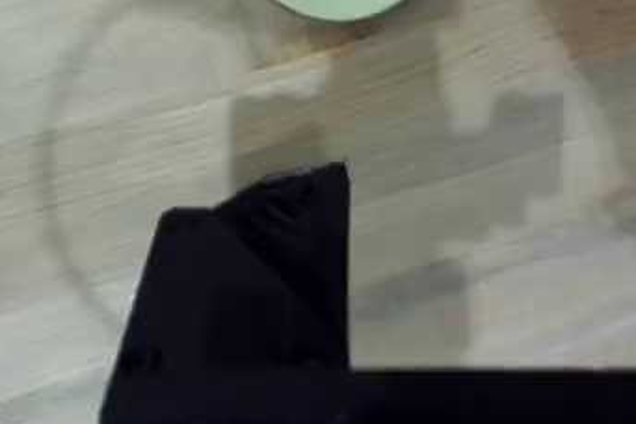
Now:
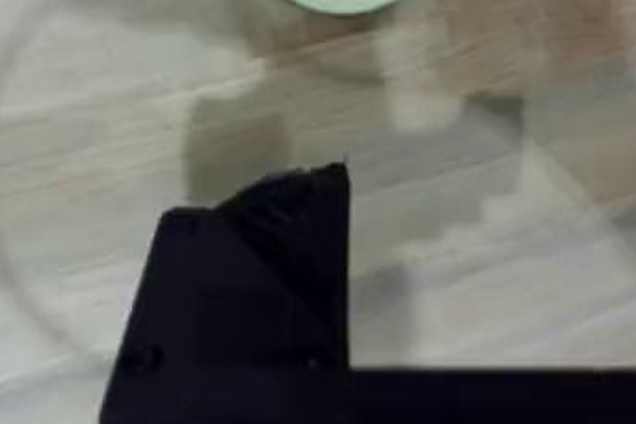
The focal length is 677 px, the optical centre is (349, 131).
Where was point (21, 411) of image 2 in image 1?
[54, 418]
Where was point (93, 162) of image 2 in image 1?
[110, 177]
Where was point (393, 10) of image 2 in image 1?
[397, 13]
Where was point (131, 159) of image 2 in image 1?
[145, 172]
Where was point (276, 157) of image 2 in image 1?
[286, 165]
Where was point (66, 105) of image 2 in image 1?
[81, 123]
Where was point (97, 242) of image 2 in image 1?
[117, 254]
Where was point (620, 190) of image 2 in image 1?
out of view
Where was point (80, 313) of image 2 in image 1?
[105, 323]
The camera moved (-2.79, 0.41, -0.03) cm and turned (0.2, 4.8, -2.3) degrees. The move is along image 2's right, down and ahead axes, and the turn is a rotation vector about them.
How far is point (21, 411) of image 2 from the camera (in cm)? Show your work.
Match in image 1: (54, 418)
Lens distortion: small
Without the rotation = (54, 418) rotated by (-0.2, -4.8, 2.3) degrees = (-29, 419)
Disparity in x = -29 - 21 = -50 px
Pixels from centre = -29 - 349 = -378 px
Depth = (focal length * move right - pixels from centre * move ahead) / disparity = (677 * (-2.79) - (-378) * (-0.03)) / (-50) = (-1888.83 - 11.34) / (-50) = -1900.17 / (-50) = 38.0 cm
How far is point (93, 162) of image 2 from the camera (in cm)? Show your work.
Match in image 1: (110, 177)
Lens distortion: small
Without the rotation = (110, 177) rotated by (-0.2, -4.8, 2.3) degrees = (42, 170)
Disparity in x = 42 - 93 = -51 px
Pixels from centre = 42 - 349 = -307 px
Depth = (focal length * move right - pixels from centre * move ahead) / disparity = (677 * (-2.79) - (-307) * (-0.03)) / (-51) = (-1888.83 - 9.21) / (-51) = -1898.04 / (-51) = 37.2 cm
